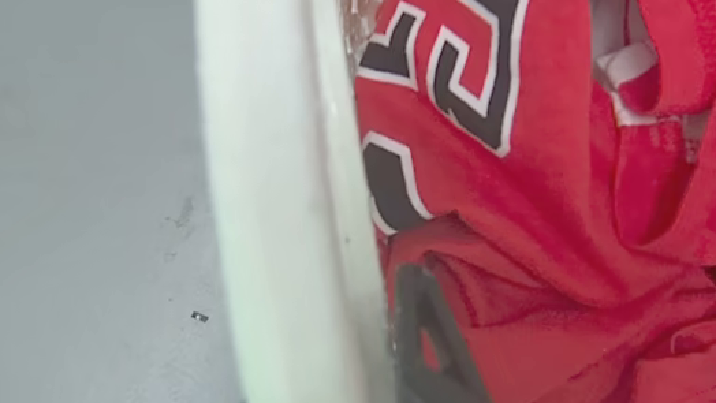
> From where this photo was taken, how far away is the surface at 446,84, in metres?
0.209 metres
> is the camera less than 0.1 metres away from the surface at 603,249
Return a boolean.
false
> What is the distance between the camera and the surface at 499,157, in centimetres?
20.6 centimetres
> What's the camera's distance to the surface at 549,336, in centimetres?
20.7 centimetres
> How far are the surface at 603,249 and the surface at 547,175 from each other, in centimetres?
2.8 centimetres
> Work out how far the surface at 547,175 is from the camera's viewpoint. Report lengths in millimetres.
197 millimetres
